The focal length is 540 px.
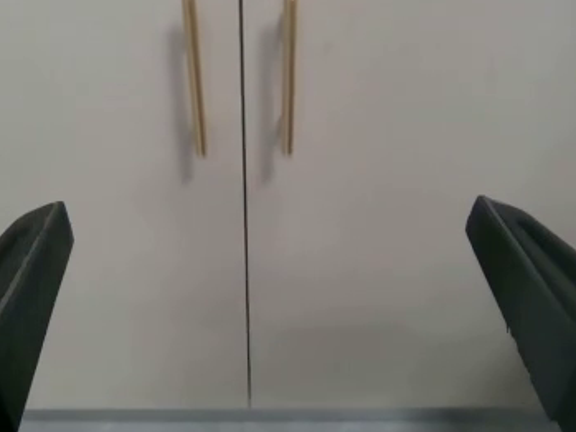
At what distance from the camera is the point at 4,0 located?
0.43 meters

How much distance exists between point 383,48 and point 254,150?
0.483 feet

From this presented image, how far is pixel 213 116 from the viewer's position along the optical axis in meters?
0.50

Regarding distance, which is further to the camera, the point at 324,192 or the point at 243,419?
the point at 243,419

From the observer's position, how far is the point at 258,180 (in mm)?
548

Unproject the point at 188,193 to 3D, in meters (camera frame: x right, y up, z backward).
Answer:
(-0.103, 0.023, -0.551)

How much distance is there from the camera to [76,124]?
49.5cm

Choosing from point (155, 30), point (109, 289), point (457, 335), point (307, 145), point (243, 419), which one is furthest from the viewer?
point (243, 419)

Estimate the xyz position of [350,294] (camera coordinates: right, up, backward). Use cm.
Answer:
(7.3, -9.4, -65.4)

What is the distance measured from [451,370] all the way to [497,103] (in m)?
0.40

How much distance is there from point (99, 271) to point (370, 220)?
309 millimetres

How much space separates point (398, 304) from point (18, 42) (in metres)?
0.50

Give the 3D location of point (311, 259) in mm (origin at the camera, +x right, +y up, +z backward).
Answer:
(25, -50, -617)

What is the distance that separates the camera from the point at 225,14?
1.473 feet

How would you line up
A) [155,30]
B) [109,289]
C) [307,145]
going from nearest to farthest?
1. [155,30]
2. [307,145]
3. [109,289]

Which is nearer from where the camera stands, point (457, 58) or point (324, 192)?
point (457, 58)

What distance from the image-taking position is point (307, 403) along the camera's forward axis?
0.79 m

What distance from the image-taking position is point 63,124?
0.49 meters

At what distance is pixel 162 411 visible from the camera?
0.84 m

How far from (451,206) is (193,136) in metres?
0.28

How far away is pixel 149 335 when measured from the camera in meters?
0.67

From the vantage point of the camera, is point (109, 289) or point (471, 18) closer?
point (471, 18)

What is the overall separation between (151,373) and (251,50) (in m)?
0.46
